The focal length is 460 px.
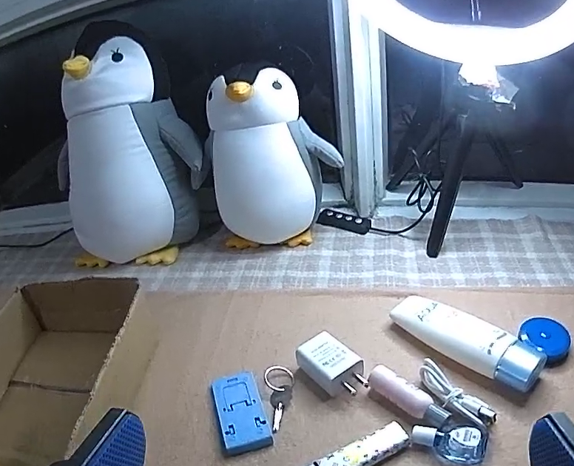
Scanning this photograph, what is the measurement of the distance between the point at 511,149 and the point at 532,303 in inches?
10.01

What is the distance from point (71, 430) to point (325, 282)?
297mm

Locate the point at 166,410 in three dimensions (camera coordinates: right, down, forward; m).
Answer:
(-0.105, 0.148, 0.359)

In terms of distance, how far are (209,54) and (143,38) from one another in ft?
0.321

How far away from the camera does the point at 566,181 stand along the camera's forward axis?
57.1 centimetres

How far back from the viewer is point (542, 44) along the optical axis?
0.356m

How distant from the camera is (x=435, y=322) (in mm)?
374

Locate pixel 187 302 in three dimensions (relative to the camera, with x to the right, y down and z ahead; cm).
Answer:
(-10.8, 7.3, 48.2)

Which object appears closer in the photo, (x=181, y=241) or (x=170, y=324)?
(x=170, y=324)

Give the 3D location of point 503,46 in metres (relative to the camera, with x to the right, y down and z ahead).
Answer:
(0.202, -0.187, 0.380)

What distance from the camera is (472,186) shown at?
591 mm

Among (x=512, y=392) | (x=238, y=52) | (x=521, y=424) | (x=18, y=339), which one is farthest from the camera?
(x=238, y=52)

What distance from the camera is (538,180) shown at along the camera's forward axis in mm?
580

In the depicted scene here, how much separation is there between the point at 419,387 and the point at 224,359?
0.176m

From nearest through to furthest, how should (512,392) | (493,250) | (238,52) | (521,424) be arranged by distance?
(521,424) < (512,392) < (493,250) < (238,52)

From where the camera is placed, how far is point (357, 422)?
1.067ft

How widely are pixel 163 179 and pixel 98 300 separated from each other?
16.8 centimetres

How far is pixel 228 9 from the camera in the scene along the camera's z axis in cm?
53.0

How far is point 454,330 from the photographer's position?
0.361 meters

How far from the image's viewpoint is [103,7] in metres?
0.531

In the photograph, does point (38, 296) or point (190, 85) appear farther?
point (190, 85)

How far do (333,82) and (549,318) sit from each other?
37.9cm

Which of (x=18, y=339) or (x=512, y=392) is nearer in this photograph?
(x=512, y=392)
